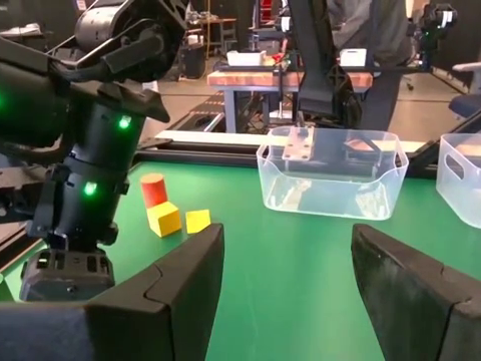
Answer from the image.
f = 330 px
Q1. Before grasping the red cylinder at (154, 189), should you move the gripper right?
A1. no

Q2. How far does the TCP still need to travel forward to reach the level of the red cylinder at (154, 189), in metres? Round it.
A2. 0.29 metres

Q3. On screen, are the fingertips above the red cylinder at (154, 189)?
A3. no

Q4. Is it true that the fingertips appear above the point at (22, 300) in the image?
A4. yes

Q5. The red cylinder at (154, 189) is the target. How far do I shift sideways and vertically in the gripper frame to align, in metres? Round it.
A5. left by 0.15 metres and down by 0.09 metres

